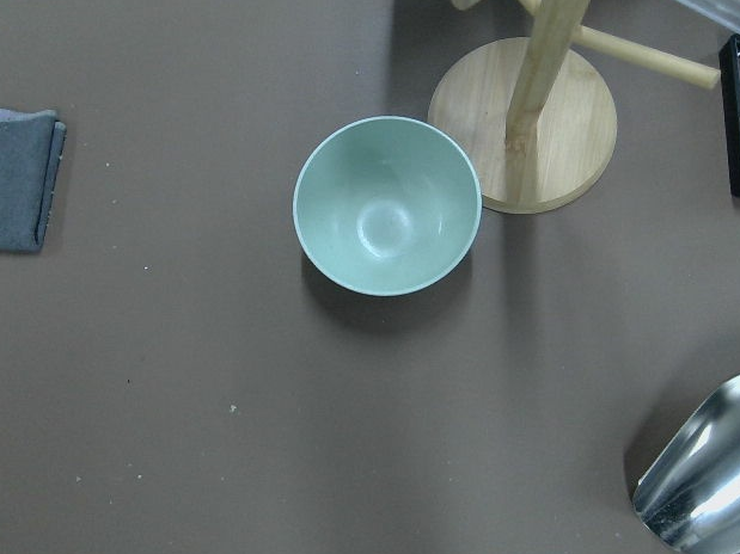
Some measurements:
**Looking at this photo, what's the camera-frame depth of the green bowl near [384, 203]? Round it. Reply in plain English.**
I'd say 44cm.

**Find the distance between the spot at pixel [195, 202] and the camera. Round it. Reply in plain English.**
I'd say 47cm.

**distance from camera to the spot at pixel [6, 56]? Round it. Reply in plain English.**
Close to 52cm.

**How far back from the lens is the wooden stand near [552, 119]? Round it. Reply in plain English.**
The depth is 44cm.

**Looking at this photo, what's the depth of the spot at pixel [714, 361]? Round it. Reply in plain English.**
Around 41cm.

